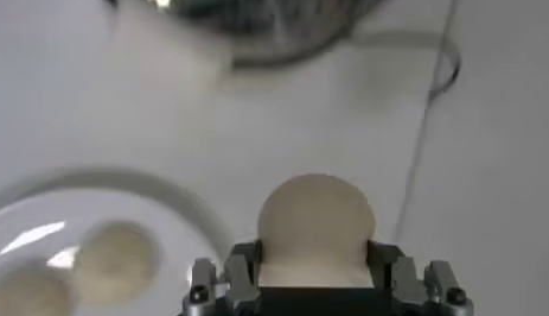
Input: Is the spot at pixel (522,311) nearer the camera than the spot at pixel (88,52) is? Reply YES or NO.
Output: YES
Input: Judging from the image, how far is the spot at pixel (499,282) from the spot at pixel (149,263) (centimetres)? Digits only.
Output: 41.3
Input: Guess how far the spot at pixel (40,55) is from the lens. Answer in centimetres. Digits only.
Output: 46.1
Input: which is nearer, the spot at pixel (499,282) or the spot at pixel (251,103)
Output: spot at pixel (499,282)
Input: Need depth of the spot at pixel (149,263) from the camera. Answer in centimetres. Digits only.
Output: 48.3
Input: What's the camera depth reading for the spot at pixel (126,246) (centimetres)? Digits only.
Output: 47.7
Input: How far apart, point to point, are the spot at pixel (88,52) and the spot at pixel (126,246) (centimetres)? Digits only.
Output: 23.6
